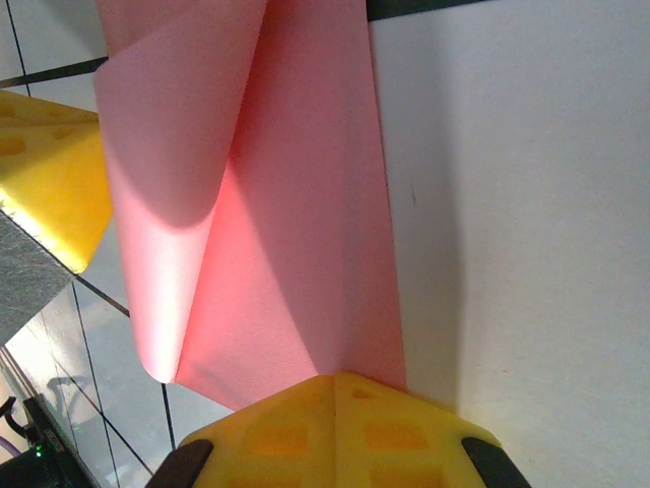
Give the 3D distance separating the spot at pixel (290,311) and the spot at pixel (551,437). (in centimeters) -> 5.8 centimeters
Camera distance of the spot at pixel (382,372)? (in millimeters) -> 83 millimeters
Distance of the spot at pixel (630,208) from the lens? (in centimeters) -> 4.9 centimeters
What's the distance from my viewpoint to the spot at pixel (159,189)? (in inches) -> 3.4 inches
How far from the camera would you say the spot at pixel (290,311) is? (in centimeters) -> 9.8 centimeters
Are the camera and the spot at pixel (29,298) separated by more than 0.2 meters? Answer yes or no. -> no
